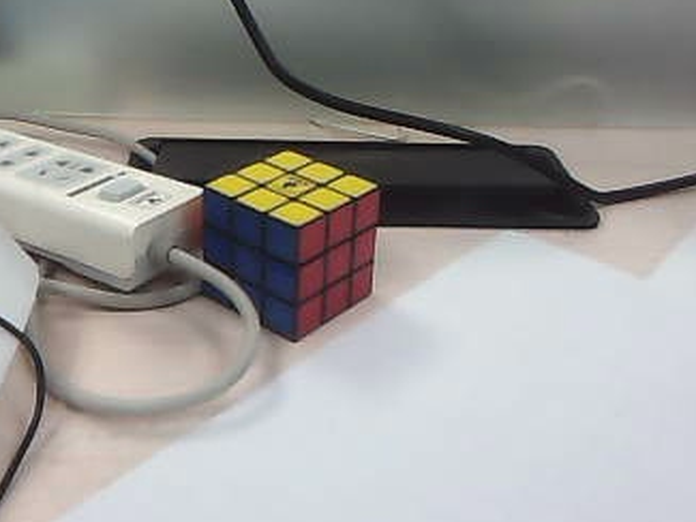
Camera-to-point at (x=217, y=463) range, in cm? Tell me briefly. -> Roughly 35.7 cm from the viewpoint.
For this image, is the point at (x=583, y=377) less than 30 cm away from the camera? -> No
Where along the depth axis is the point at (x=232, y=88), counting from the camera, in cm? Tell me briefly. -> Around 63.9 cm.
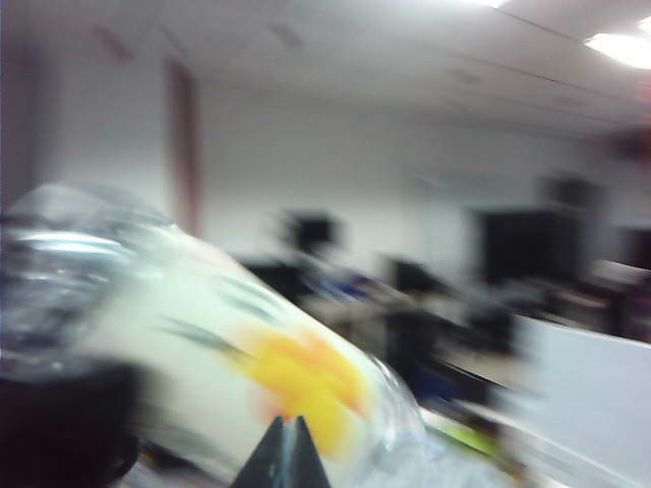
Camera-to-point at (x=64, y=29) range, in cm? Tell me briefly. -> Roughly 272.2 cm from the viewpoint.
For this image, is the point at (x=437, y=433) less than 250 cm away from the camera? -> Yes
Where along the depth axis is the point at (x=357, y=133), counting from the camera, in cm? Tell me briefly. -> Around 414.0 cm.
